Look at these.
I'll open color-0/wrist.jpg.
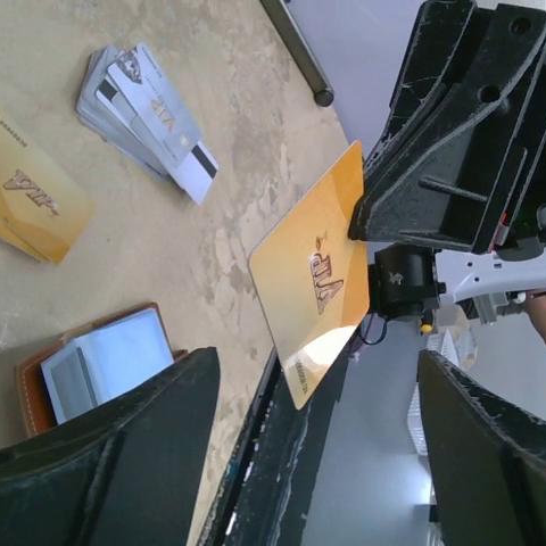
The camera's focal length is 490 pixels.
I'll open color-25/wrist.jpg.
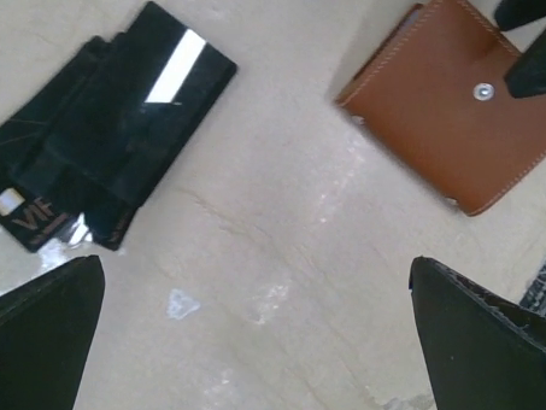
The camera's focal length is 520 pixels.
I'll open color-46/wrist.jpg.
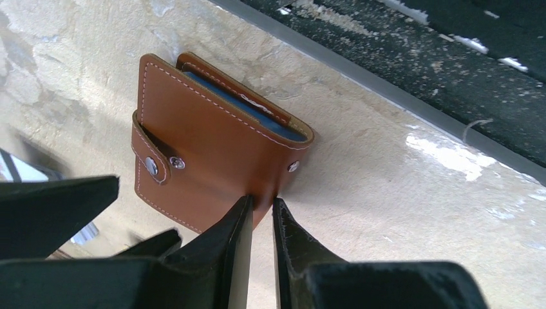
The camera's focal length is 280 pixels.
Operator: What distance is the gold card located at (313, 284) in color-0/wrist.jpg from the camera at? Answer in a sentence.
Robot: The distance between the lens and the gold card located at (313, 284) in color-0/wrist.jpg is 147mm.
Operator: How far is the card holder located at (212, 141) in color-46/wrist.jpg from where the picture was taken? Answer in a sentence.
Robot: In camera coordinates, the card holder located at (212, 141) in color-46/wrist.jpg has a depth of 127mm.
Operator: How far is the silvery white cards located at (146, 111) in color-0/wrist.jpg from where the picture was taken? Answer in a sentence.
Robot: The z-distance from the camera to the silvery white cards located at (146, 111) in color-0/wrist.jpg is 373mm.
